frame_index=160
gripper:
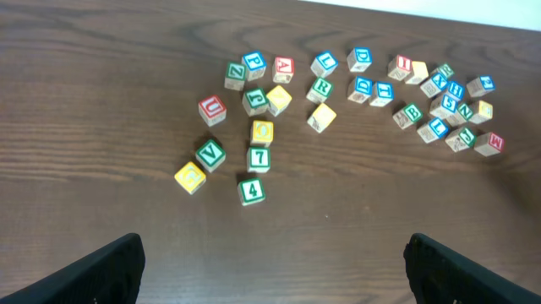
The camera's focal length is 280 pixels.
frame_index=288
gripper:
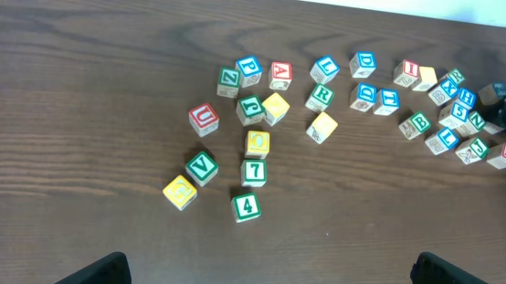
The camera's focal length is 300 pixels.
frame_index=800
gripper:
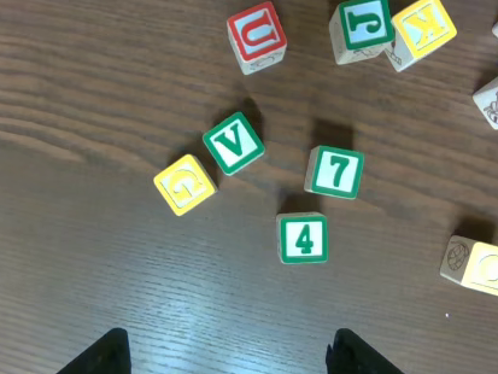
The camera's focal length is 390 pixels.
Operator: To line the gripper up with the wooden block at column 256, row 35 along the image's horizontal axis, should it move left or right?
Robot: right
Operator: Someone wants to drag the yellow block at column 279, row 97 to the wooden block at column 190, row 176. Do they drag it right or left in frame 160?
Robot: left
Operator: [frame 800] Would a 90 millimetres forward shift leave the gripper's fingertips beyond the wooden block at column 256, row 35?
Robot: no
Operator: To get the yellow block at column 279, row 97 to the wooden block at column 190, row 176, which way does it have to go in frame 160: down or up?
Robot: down
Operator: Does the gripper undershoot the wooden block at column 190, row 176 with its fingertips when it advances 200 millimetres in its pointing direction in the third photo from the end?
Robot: yes
